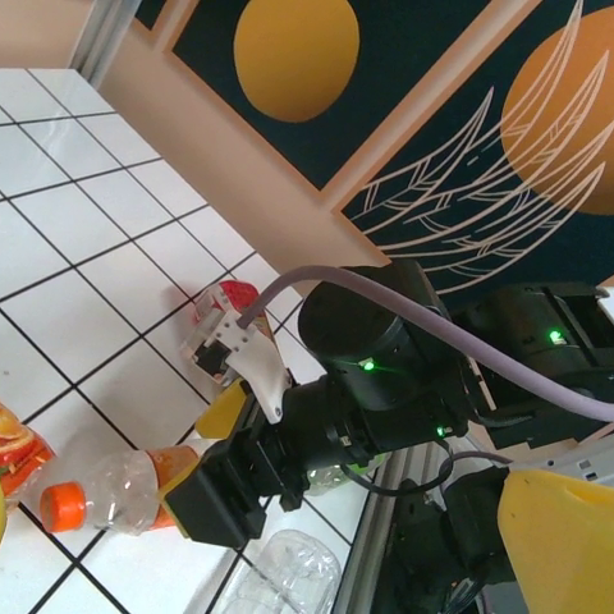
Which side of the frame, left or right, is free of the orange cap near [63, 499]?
Right

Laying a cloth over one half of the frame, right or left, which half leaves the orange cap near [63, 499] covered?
Left

